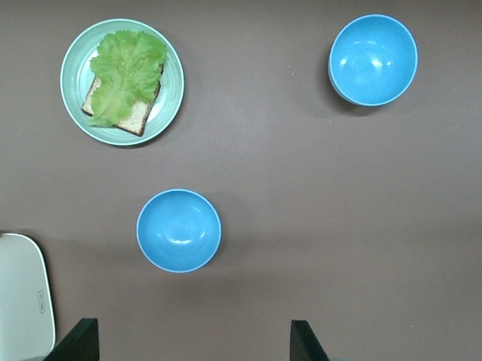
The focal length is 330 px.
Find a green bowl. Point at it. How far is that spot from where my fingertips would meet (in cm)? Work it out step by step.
Where the fingertips would meet: pixel (195, 327), depth: about 16.4 cm
Green bowl: pixel (76, 74), depth: about 53.4 cm
Forward = object depth - fingertip depth = 53.4 - 16.4 = 37.0 cm
Right of the fingertips: about -22.1 cm
Down from the fingertips: about -27.7 cm
Total distance = sqrt(forward^2 + right^2 + down^2) = sqrt(37.0^2 + (-22.1)^2 + (-27.7)^2) = 51.2 cm
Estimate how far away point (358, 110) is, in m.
0.549
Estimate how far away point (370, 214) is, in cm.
56.6
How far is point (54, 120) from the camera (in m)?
0.553
